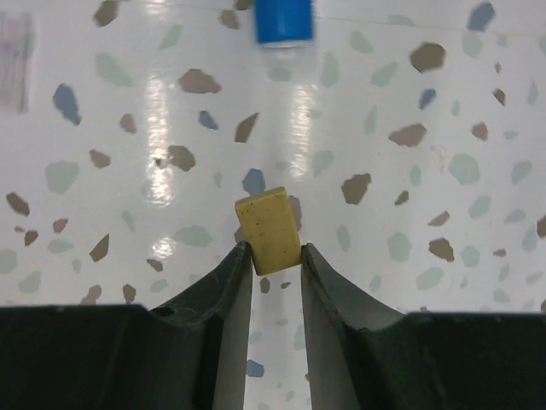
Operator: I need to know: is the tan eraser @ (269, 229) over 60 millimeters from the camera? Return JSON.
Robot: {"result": true}
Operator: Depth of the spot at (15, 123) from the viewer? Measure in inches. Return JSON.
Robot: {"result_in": 6.6}
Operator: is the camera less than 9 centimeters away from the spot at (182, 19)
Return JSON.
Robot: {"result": false}
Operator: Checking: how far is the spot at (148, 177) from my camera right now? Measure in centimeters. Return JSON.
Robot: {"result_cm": 18.0}
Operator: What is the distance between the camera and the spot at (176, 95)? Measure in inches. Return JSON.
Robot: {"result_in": 6.7}
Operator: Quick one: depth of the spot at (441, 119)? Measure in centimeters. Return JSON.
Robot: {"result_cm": 18.4}
